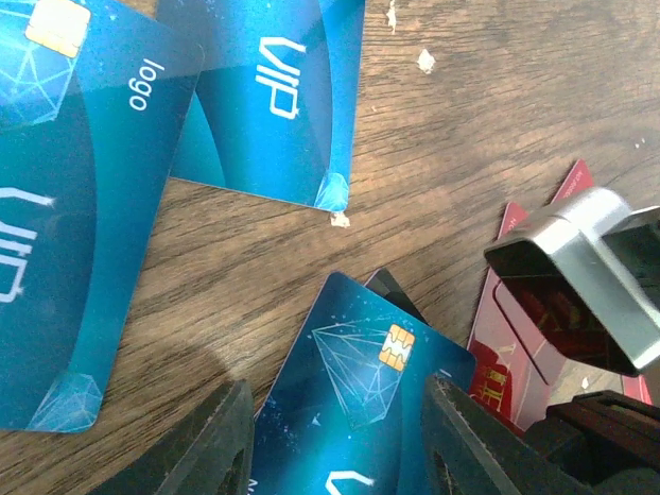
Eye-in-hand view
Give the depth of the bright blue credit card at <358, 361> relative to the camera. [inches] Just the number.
4.3
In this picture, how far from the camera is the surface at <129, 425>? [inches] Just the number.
3.3
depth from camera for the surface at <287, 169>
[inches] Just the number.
4.1
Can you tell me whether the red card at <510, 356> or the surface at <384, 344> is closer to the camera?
surface at <384, 344>
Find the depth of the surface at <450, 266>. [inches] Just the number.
5.4
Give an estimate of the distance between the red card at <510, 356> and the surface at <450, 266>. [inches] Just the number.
1.8
